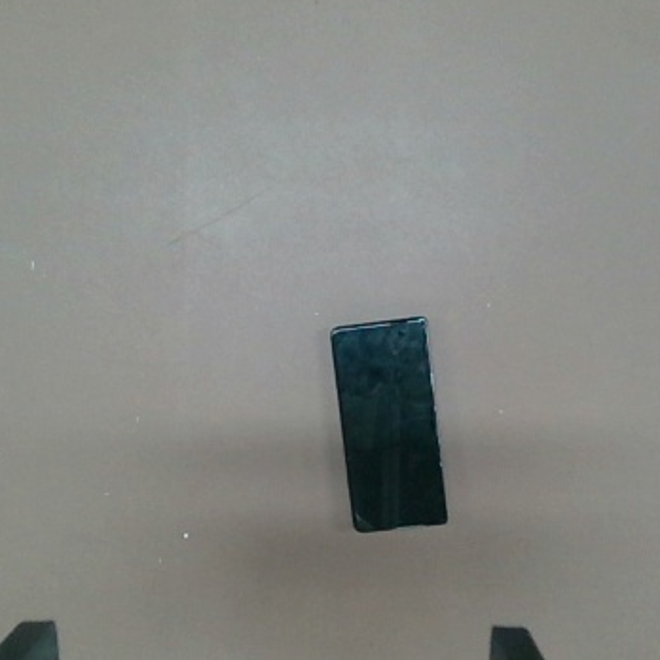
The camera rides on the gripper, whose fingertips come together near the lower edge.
### For this image, determine the depth of the black phone located at (382,359). Use centimetres. Tell me briefly.
54.1 cm or so.

### The black phone located at (382,359) — how much sideways and how much up or down to line up (centimetres)? Reply in plain English.
5.3 cm to the right and 2.8 cm up to line up with the black phone located at (382,359).

